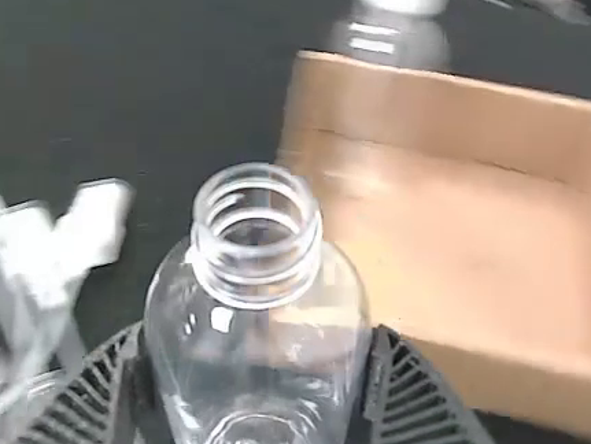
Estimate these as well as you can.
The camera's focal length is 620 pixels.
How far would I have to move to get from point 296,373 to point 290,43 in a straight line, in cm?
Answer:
approximately 29.2 centimetres
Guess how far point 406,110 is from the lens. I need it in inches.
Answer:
approximately 12.9 inches
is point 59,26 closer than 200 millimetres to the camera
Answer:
nope
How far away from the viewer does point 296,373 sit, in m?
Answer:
approximately 0.112 metres
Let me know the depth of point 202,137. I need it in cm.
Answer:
approximately 32.9 centimetres
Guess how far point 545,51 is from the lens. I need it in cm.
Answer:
approximately 39.0 centimetres
